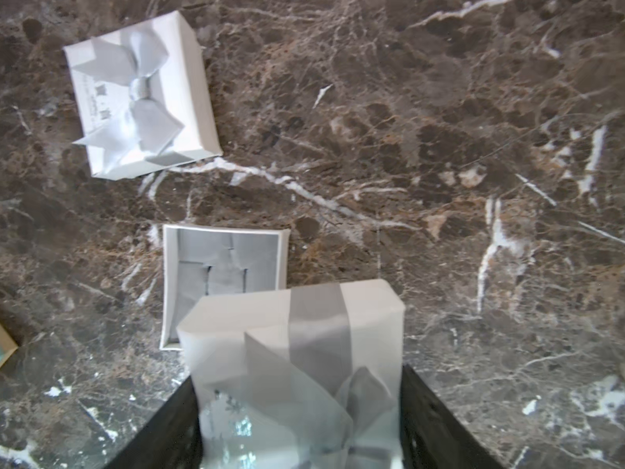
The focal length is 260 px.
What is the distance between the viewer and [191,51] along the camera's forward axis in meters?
0.153

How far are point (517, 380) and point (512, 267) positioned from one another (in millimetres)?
71

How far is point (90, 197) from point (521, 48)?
309 mm

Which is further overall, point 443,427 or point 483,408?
point 483,408

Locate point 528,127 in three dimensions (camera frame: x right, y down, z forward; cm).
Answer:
(13.5, -6.3, 17.1)

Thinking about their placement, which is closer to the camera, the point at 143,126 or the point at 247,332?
the point at 247,332

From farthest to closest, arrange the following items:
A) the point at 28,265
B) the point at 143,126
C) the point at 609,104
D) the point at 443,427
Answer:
the point at 28,265 → the point at 609,104 → the point at 143,126 → the point at 443,427

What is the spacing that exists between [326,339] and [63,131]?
0.796ft

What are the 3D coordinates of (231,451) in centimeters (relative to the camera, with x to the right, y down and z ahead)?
(-2.7, 6.7, 8.7)

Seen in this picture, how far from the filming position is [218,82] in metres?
0.180

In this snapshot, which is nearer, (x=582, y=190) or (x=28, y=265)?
(x=582, y=190)

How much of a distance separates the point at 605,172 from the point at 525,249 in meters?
0.063

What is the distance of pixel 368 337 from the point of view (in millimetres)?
83

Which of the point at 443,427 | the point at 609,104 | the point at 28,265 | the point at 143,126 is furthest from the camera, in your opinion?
the point at 28,265

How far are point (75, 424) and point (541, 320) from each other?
0.351m

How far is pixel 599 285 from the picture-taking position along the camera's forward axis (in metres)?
0.174

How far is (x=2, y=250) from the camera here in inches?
7.76

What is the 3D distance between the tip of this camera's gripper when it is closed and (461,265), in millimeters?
134

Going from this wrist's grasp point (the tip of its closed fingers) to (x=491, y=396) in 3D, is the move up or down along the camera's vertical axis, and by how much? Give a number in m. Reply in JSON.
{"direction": "down", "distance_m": 0.051}

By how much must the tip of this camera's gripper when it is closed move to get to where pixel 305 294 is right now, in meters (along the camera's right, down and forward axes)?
(0.001, -0.029, 0.003)

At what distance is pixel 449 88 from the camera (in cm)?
17.2

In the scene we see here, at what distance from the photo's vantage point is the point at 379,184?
0.178 m

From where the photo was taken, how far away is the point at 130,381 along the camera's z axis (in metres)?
0.197

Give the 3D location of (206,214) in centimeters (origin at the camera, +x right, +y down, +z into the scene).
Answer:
(-7.7, -1.3, 18.6)

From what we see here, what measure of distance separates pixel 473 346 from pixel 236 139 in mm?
208

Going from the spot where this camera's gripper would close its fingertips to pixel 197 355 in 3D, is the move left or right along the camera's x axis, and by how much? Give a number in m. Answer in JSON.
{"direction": "left", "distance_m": 0.033}

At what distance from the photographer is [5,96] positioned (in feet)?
0.623
